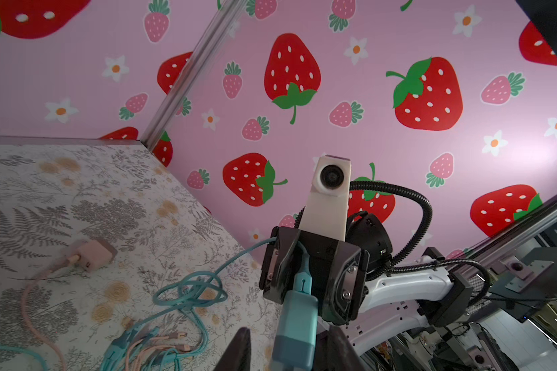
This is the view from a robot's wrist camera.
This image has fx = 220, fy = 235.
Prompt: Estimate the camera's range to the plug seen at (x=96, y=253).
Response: 378 mm

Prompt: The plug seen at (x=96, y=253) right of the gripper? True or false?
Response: False

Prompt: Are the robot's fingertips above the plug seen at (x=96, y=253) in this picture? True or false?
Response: False

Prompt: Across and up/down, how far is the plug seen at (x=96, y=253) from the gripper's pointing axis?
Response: 331 mm to the left and 147 mm down

